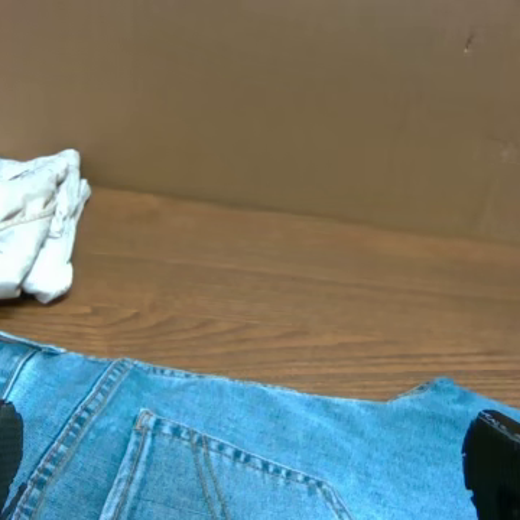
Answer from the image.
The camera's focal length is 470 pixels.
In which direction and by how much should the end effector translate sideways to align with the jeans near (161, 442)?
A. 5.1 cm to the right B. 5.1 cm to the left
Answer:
B
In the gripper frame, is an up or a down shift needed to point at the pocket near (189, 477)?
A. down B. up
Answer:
A
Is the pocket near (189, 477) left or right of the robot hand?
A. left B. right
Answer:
A
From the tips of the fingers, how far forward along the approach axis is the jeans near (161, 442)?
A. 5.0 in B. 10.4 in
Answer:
A
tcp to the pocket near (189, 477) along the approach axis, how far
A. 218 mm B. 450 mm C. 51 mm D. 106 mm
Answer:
D
